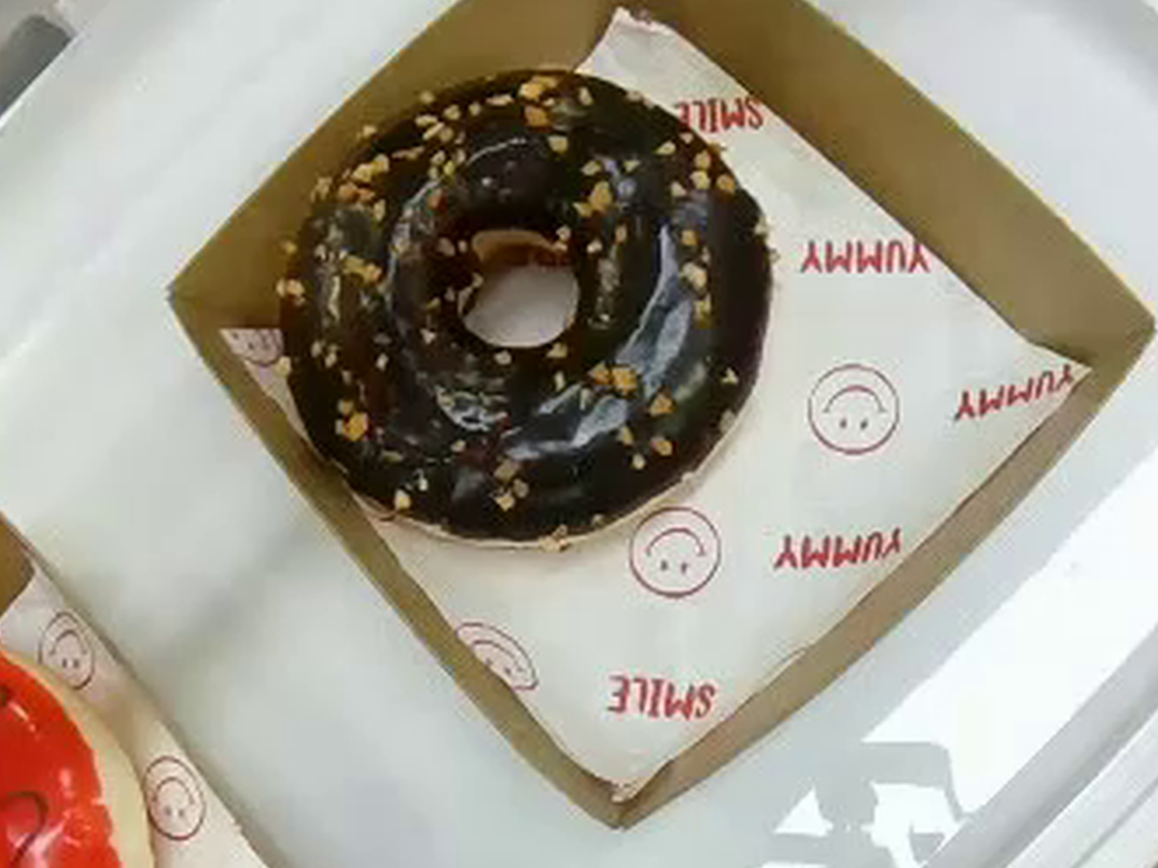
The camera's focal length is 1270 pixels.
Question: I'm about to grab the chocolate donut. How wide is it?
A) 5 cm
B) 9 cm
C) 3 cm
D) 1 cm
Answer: B

